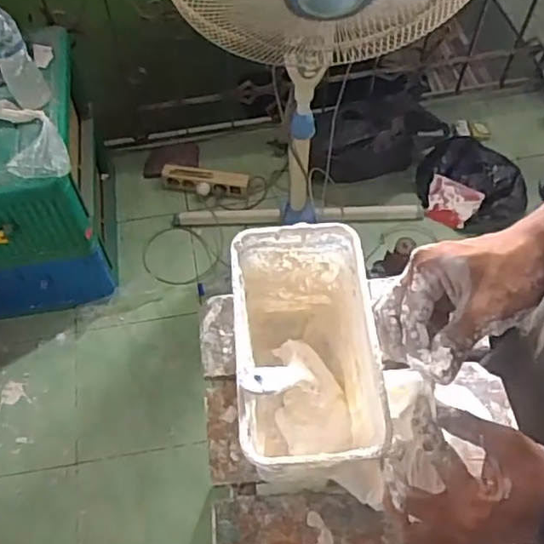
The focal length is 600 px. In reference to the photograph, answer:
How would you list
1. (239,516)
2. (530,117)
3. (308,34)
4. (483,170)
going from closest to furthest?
(239,516) < (308,34) < (483,170) < (530,117)

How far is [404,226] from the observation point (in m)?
1.569

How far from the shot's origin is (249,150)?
5.400 ft

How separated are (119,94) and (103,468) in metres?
0.856

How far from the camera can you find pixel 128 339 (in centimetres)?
137.5

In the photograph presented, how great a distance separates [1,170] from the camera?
102.5 centimetres

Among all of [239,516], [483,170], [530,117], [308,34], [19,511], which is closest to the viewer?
[239,516]

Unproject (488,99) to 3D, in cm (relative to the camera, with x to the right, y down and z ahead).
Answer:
(63.5, -51.1, 179.5)

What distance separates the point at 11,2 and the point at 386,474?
118.4 cm

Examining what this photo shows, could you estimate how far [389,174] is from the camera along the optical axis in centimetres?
159.5

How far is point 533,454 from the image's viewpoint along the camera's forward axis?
0.443m

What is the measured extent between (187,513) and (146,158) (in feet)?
2.933

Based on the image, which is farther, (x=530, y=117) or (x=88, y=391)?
(x=530, y=117)

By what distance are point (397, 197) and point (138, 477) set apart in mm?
937

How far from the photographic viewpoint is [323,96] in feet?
5.588

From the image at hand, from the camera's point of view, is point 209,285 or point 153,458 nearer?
point 153,458

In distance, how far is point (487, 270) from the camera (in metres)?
0.416

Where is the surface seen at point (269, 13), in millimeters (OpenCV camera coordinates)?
(-3, -329, 750)

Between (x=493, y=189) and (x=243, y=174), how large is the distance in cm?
63.2

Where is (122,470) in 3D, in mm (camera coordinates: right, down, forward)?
(-306, 403, 1234)

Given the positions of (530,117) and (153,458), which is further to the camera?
(530,117)

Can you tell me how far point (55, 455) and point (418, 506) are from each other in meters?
0.991

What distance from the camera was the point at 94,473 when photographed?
1.228m
